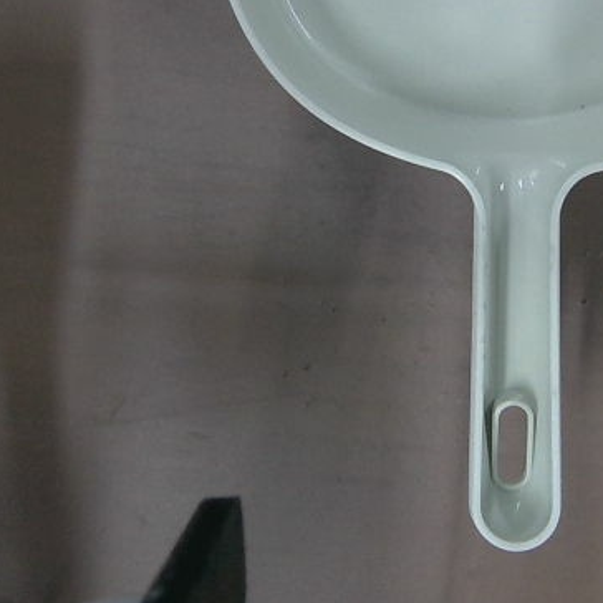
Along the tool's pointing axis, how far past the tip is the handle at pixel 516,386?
About 10.2 cm.
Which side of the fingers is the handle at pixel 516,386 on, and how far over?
Right 2.1 cm.
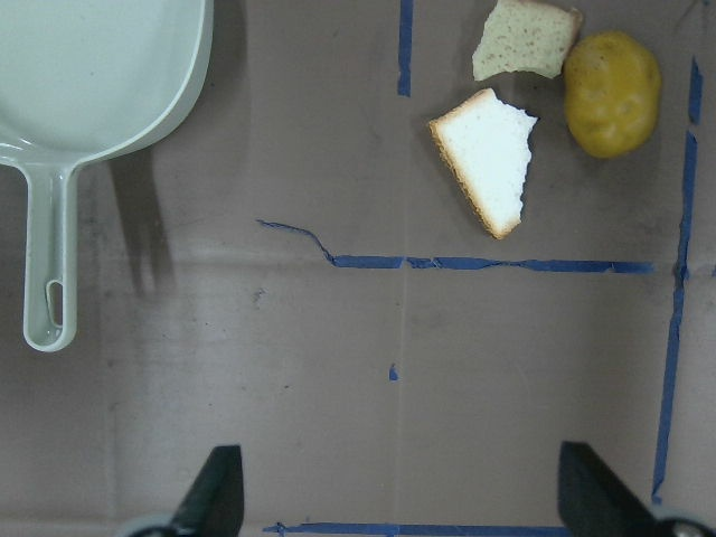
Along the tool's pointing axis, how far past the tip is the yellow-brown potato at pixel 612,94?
About 23.6 cm.
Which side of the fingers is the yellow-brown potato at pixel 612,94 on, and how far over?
Right 17.0 cm.
